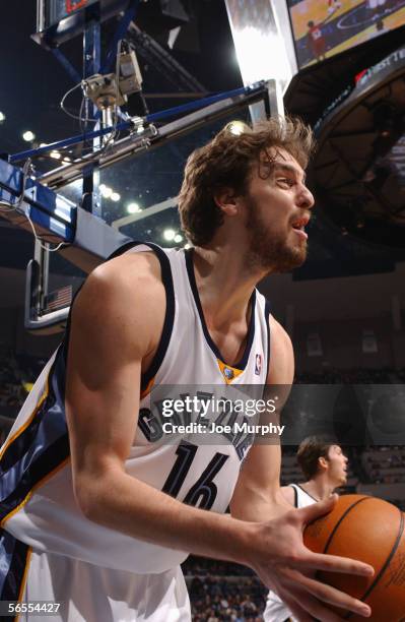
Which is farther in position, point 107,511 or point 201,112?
point 201,112

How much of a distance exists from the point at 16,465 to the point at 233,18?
619 centimetres

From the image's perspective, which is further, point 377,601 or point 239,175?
point 239,175

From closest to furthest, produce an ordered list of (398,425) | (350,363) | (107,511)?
(107,511), (398,425), (350,363)

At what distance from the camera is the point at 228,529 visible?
3.72 feet

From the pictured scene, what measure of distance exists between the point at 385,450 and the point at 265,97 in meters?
12.3

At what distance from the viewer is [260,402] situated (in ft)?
6.51

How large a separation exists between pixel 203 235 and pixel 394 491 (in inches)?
512

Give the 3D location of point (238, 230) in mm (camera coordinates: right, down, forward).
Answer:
(120, -273, 2021)

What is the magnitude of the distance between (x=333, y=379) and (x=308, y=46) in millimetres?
11790

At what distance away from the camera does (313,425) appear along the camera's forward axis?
5309mm

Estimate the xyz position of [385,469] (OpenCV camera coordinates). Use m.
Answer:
(4.36, 3.77, 14.27)

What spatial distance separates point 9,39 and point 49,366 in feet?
40.5

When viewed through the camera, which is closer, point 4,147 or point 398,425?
point 398,425

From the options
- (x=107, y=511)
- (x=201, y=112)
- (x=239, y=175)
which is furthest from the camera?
(x=201, y=112)

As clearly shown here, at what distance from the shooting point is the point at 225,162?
2203mm

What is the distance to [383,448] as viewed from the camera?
48.7ft

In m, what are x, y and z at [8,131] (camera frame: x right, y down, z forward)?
(-4.44, -4.10, 13.70)

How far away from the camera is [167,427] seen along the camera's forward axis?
173 centimetres

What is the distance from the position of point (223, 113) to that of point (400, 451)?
12244 millimetres

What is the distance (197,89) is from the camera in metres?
12.9

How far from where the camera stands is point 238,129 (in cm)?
235

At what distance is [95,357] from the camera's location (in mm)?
1479
